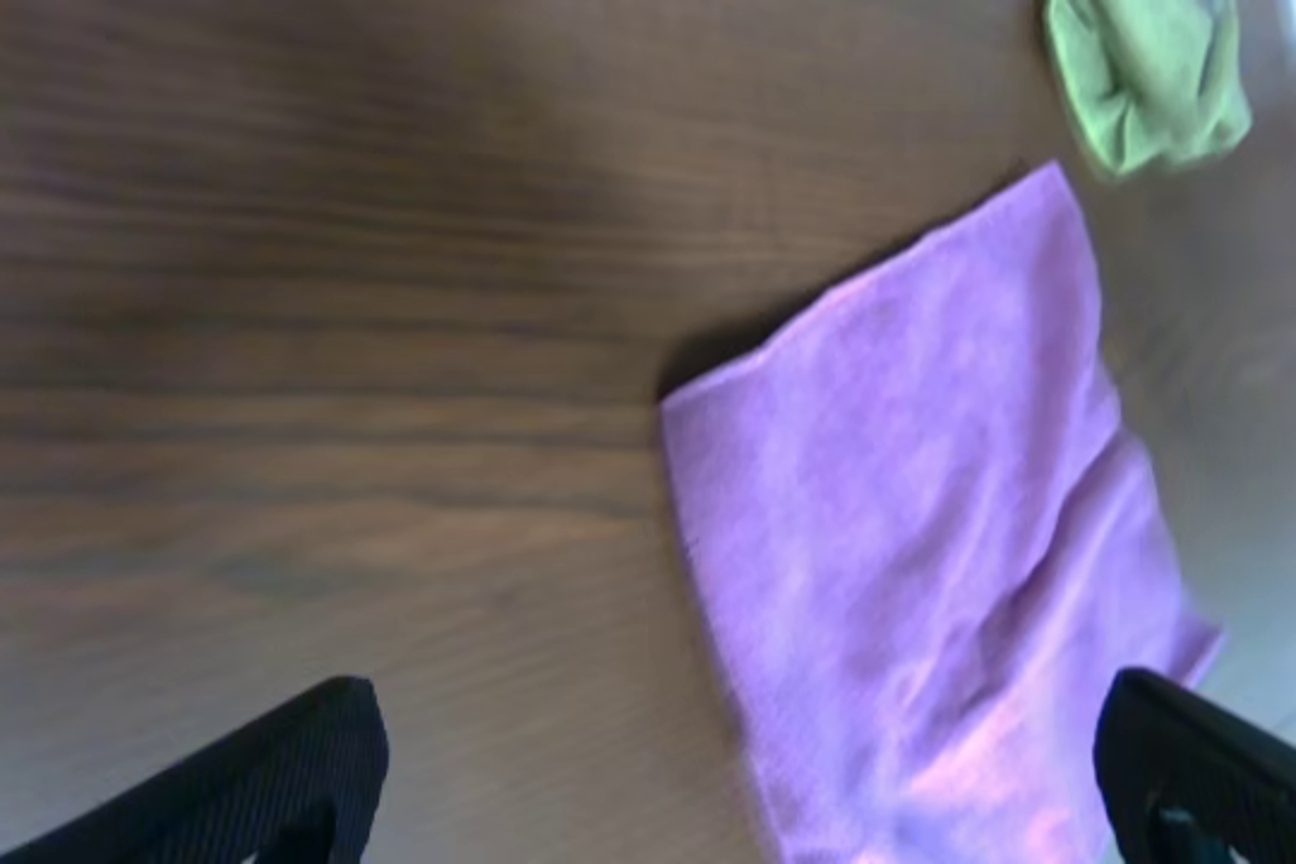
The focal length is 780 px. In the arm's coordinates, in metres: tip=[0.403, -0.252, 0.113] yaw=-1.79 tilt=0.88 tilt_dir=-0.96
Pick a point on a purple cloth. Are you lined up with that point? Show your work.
Purple cloth: pixel (930, 548)
Going straight down, the gripper lands at: (405, 629)
Offset right in the picture ≈ 0.195 m
Offset up in the picture ≈ 0.021 m
Picture right, in the arm's axes = (cos(yaw), sin(yaw)) = (cos(-1.79), sin(-1.79)) = (-0.217, -0.976)
Picture up, in the arm's axes = (-sin(yaw), cos(yaw)) = (0.976, -0.217)
Move = offset right * picture right + offset up * picture up = 0.195 * (-0.217, -0.976) + 0.021 * (0.976, -0.217) = (-0.022, -0.195) m
New position = tip + move = (0.403, -0.252) + (-0.022, -0.195) = (0.381, -0.447) m
Distance to move = sqrt((-0.022)^2 + (-0.195)^2) = 0.196 m
Lined up (within 0.02 m)? 0.196 >= 0.02, so no
